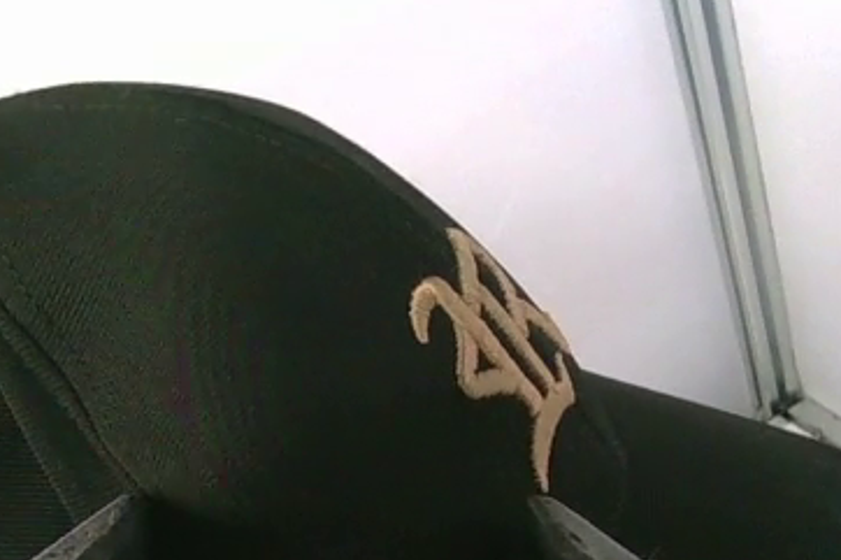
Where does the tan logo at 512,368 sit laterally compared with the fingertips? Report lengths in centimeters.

Right by 2.9 cm

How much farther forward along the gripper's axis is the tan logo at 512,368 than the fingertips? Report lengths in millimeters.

Approximately 18 mm

